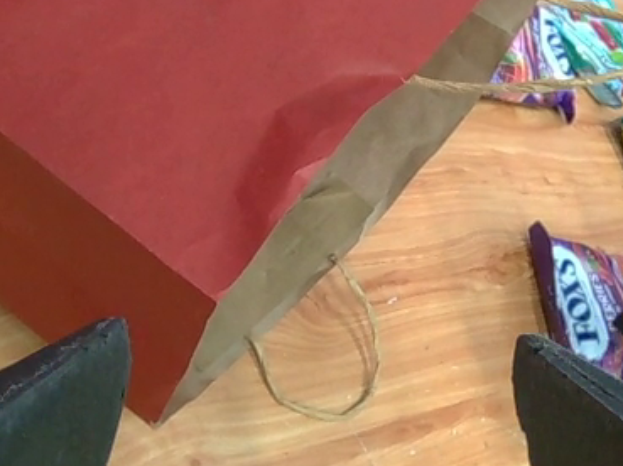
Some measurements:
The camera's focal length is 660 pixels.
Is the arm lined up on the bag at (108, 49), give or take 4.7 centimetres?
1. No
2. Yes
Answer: 1
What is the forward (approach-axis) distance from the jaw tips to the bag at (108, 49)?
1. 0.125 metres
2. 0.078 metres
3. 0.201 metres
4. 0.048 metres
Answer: 1
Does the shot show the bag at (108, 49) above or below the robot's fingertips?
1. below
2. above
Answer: 2
